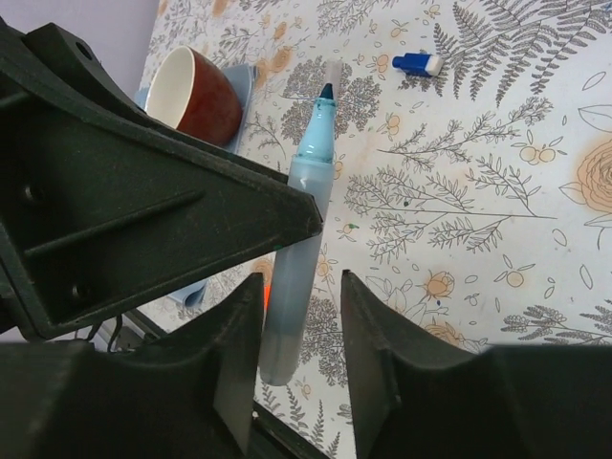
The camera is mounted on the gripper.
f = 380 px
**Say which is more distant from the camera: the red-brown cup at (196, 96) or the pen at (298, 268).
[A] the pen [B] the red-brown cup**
[B] the red-brown cup

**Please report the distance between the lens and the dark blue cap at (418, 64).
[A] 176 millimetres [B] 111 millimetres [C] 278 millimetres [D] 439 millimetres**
[C] 278 millimetres

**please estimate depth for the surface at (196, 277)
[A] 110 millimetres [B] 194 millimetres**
[A] 110 millimetres

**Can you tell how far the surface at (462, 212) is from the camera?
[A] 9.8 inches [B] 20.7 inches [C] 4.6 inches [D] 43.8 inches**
[A] 9.8 inches

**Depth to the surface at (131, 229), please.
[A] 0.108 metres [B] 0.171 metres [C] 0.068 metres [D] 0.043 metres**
[A] 0.108 metres

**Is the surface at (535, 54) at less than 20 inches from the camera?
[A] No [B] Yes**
[B] Yes

